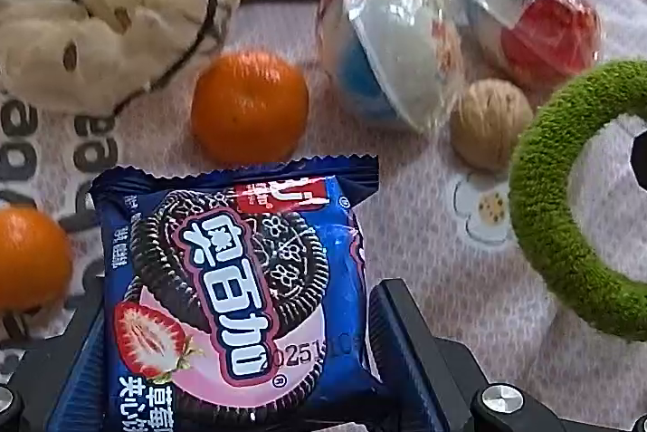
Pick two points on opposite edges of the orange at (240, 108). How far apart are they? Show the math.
Physical span: about 3.9 cm
Edge pixels: (191, 108), (308, 108)
Span in the image = 308 - 191 = 117 px
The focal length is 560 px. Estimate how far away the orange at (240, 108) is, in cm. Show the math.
Distance = focal length * physical span / span in the image = 560 * 3.9 / 117 = 18.7 cm
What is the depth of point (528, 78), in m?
0.208
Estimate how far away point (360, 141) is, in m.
0.201
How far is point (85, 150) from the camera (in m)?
0.196
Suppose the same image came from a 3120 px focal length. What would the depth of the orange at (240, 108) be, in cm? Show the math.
Distance = focal length * physical span / span in the image = 3120 * 3.9 / 117 = 104.0 cm
